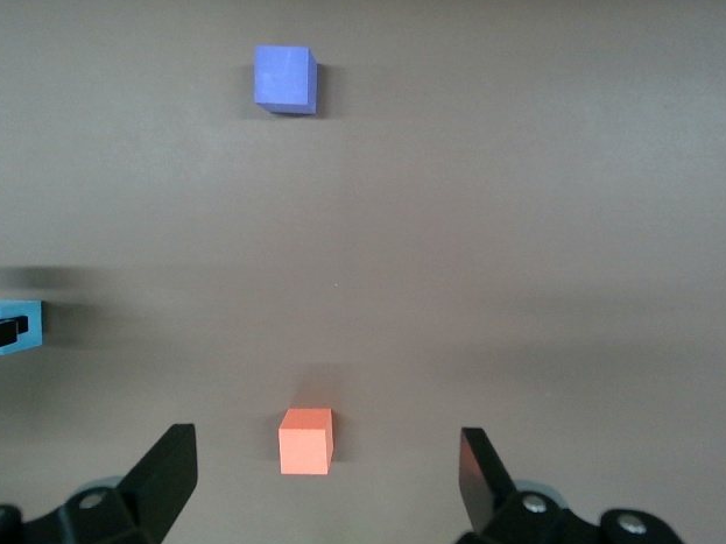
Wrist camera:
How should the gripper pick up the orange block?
Close the fingers on opposite sides.
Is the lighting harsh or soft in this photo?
The lighting is soft and dim, with blurry-edged shadows on the grey surface.
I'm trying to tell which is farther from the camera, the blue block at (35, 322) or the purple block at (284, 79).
the blue block
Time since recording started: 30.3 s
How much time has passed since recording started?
30.3 seconds have passed since recording started.
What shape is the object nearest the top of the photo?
It is shaped like a cube.
